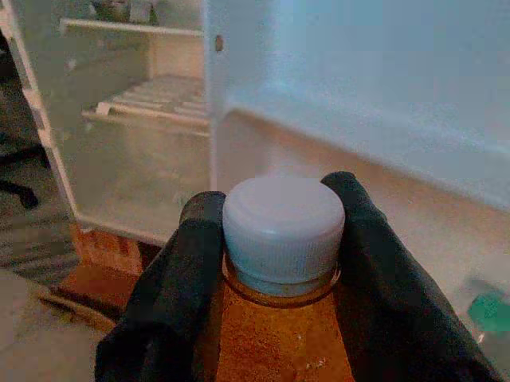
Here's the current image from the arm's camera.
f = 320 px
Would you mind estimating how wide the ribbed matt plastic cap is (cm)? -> 2.6
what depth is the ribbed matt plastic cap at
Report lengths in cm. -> 6.7
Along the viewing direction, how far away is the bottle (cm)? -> 8.1
